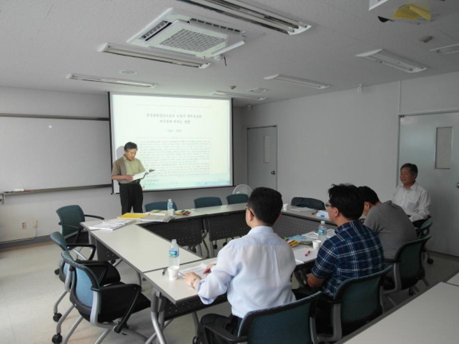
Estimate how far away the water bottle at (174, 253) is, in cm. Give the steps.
Edge pixels: (173, 239), (174, 266)
Real span: about 19.5 cm
Apparent span = sqrt((174 - 173)^2 + (266 - 239)^2) = 27 px
Focal length: about 320 px
Depth = focal length * real span / apparent span = 320 * 19.5 / 27 = 231.1 cm
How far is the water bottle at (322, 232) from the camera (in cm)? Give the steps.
Edge pixels: (321, 220), (322, 241)
Real span: about 19.8 cm
Apparent span = sqrt((322 - 321)^2 + (241 - 220)^2) = 21 px
Depth = focal length * real span / apparent span = 320 * 19.8 / 21 = 301.7 cm
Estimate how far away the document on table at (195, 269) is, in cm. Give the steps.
Edge pixels: (178, 275), (215, 262)
Real span: about 27.0 cm
Apparent span = sqrt((215 - 178)^2 + (275 - 262)^2) = 39 px
Depth = focal length * real span / apparent span = 320 * 27.0 / 39 = 221.5 cm
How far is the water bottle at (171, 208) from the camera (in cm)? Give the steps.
Edge pixels: (170, 198), (170, 216)
Real span: about 21.9 cm
Apparent span = 216 - 198 = 18 px
Depth = focal length * real span / apparent span = 320 * 21.9 / 18 = 389.3 cm
